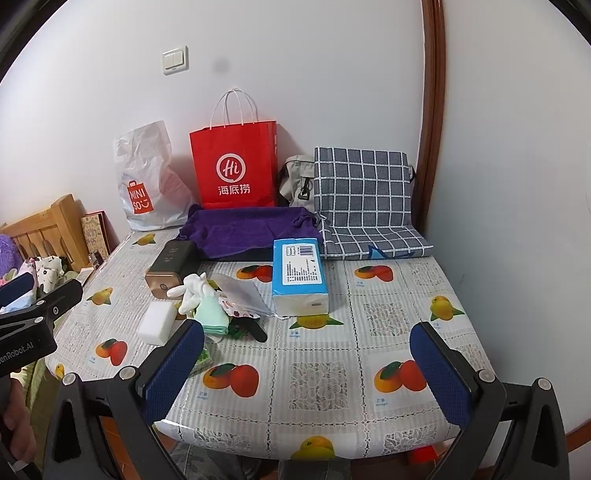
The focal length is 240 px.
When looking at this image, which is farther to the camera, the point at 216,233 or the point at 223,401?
the point at 216,233

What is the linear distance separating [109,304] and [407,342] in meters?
0.609

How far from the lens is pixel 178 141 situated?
70.1cm

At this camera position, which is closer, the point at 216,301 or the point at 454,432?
the point at 454,432

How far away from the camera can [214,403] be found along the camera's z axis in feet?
0.861

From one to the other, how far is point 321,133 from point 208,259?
1.640ft

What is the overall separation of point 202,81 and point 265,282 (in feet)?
2.100

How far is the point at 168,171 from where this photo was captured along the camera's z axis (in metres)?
0.616

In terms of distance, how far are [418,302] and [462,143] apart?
473 millimetres

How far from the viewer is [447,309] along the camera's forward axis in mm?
385

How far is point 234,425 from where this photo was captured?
0.238 m

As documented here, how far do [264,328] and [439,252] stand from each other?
62.6 cm

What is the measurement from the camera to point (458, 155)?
554mm

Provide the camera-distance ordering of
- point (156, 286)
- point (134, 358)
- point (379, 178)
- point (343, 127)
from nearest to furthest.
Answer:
1. point (134, 358)
2. point (156, 286)
3. point (379, 178)
4. point (343, 127)

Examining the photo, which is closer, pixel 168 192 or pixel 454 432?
pixel 454 432

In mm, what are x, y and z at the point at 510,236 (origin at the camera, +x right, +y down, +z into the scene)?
(467, -15, 374)

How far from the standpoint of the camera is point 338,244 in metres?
0.544

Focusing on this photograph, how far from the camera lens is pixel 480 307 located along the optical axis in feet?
1.541

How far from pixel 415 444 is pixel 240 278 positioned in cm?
43.6

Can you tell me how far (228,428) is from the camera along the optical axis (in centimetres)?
23.3

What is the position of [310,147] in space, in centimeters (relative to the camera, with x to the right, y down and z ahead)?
(4.6, -29.4, 73.1)

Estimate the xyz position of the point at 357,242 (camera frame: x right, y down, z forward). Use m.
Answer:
(0.143, 0.004, 0.550)

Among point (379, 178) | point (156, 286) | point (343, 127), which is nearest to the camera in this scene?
point (156, 286)
